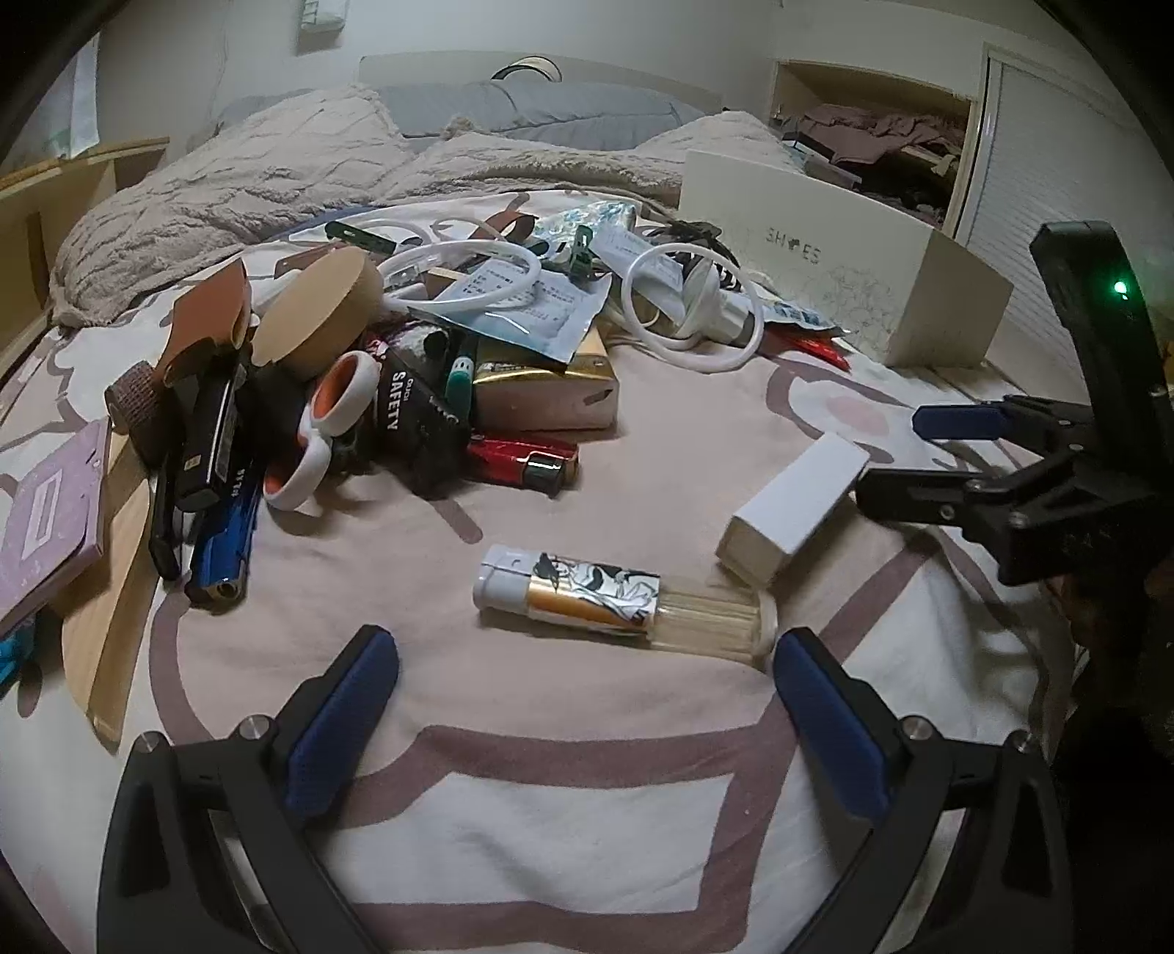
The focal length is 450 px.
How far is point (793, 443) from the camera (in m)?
0.170
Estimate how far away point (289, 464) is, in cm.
12.1
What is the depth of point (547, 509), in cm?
13.4
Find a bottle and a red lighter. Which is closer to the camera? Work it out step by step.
Bottle: at (637, 607), depth ≈ 9.9 cm
Red lighter: at (519, 461), depth ≈ 13.6 cm
Depths: 9.9 < 13.6
Closer to the camera: bottle
